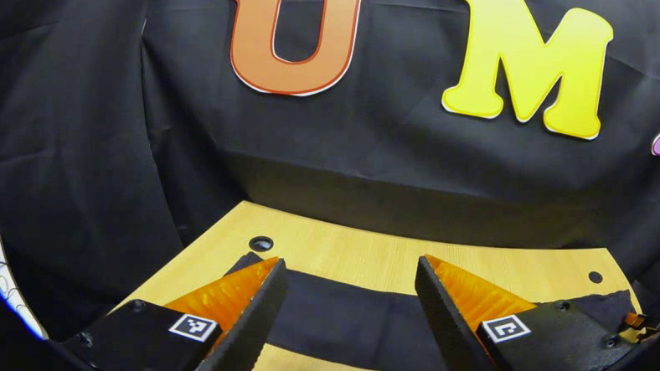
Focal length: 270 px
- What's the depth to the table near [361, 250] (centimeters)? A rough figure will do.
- 58 centimeters.
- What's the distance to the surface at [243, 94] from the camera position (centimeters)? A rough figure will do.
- 52 centimeters.
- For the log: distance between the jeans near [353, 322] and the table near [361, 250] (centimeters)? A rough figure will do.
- 21 centimeters.
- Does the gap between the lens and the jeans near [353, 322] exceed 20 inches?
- No.
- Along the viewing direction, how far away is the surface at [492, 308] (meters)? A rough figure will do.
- 0.08 meters.
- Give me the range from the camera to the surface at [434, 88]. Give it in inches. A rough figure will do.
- 16 inches.
